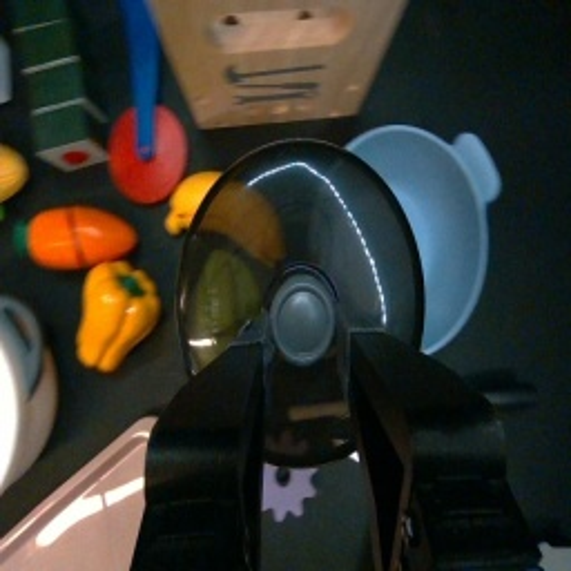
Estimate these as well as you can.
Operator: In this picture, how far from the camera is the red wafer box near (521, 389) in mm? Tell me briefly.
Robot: This photo doesn't show any red wafer box.
Operator: Now find how far the point at (556, 415) is from the point at (128, 239). Use mm. Tell me briefly.
Robot: About 375 millimetres.
Operator: Locate a wooden box with one point.
Robot: (279, 56)
